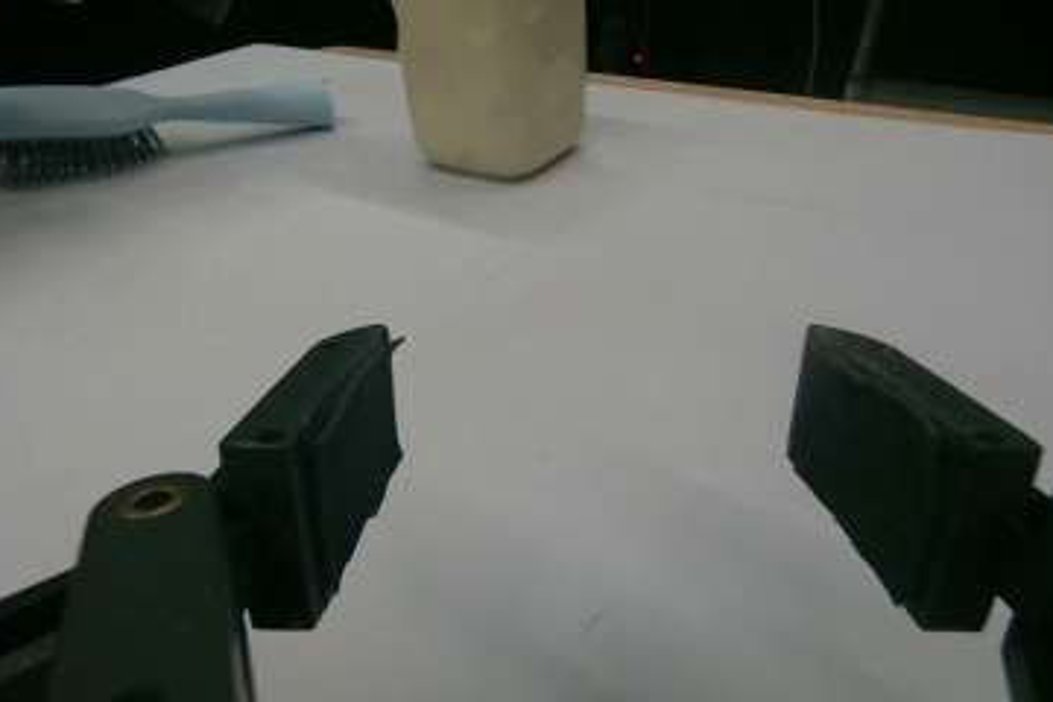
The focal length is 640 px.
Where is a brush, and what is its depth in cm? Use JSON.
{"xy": [33, 133], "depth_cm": 35.5}
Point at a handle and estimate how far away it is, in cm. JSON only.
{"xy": [296, 103], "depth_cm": 41.1}
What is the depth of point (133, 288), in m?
0.272
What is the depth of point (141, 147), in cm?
39.7
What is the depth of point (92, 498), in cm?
17.8
